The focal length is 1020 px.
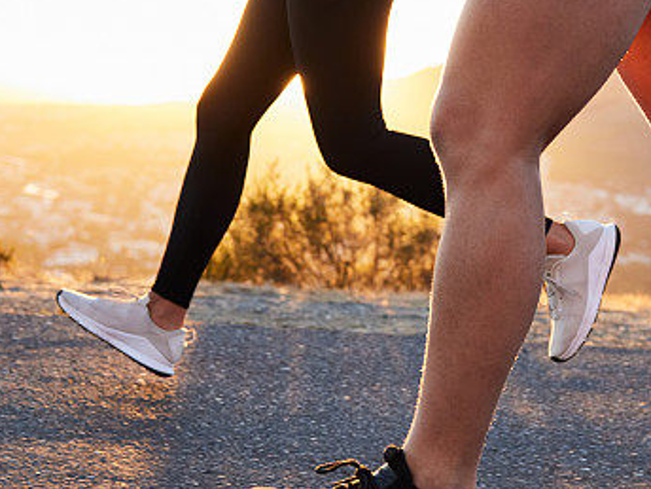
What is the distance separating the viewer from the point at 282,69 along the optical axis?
8.38ft

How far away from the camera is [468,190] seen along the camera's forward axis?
1476mm

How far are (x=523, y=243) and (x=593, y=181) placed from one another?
30.7m

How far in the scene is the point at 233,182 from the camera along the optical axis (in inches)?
105

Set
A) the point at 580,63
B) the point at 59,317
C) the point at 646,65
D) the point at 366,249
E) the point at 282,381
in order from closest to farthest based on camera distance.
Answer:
the point at 580,63
the point at 646,65
the point at 282,381
the point at 59,317
the point at 366,249

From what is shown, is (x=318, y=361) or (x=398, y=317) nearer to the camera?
(x=318, y=361)

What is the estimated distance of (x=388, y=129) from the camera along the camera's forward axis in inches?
92.4

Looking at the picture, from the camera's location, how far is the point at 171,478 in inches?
82.3

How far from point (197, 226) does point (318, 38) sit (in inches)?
26.3

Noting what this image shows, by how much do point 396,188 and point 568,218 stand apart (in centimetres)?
45

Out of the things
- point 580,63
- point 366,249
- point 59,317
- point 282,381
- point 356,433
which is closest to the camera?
point 580,63

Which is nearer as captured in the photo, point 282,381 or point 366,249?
point 282,381

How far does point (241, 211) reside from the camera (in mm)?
7340

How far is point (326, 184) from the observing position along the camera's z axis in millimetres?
7354

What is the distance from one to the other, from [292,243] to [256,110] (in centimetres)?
460

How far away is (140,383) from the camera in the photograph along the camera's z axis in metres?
2.90

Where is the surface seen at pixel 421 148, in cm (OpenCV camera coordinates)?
(22, -22, 236)

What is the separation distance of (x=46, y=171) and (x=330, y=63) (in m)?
28.5

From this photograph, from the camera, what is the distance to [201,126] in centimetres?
264

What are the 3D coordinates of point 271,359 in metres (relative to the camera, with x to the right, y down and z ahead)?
(-0.17, 0.37, 3.31)

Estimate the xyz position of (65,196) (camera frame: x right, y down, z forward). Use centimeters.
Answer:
(-646, -121, 2608)

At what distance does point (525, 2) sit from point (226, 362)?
6.72ft

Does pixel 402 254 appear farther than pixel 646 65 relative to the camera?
Yes
